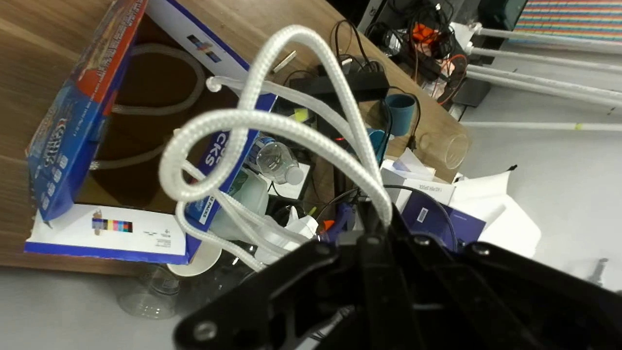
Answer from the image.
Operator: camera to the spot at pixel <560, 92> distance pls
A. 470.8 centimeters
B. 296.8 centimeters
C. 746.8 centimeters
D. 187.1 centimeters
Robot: D. 187.1 centimeters
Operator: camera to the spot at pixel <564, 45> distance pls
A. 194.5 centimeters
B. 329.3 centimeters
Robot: A. 194.5 centimeters
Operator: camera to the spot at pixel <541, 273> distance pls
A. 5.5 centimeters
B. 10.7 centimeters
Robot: B. 10.7 centimeters
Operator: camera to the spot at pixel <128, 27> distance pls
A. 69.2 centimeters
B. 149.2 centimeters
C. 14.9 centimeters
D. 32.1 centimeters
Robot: D. 32.1 centimeters
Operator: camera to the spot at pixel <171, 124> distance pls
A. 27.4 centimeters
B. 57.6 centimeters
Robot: B. 57.6 centimeters
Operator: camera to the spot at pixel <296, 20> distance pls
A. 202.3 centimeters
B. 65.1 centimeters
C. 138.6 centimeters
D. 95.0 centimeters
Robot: B. 65.1 centimeters
